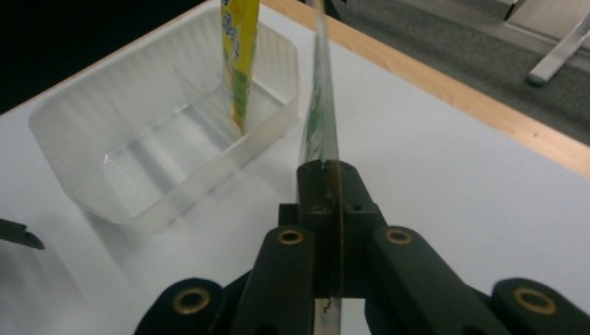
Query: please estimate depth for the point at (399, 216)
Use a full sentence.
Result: Along the camera's viewing axis, the point at (399, 216) is 30.0 centimeters out.
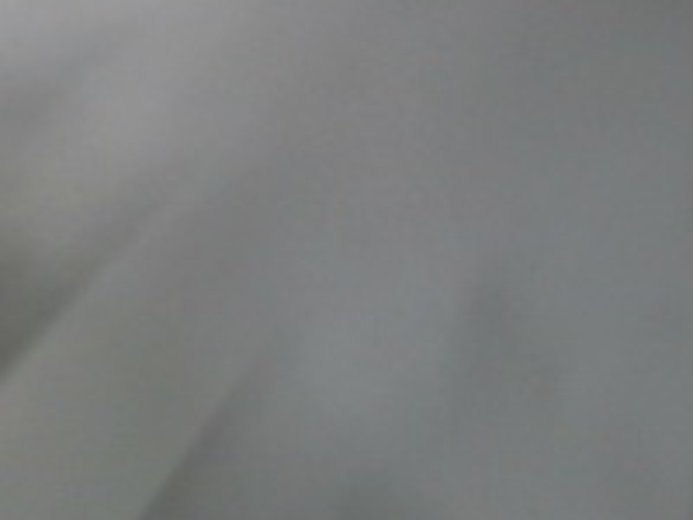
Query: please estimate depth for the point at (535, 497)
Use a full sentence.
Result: Along the camera's viewing axis, the point at (535, 497) is 13.7 centimeters out.
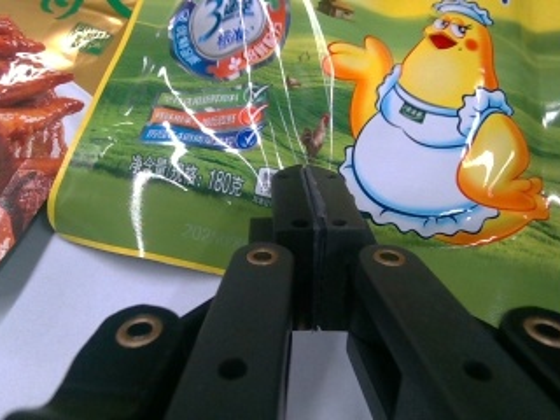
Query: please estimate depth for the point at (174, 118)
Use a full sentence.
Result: Along the camera's viewing axis, the point at (174, 118) is 11.2 centimeters out.
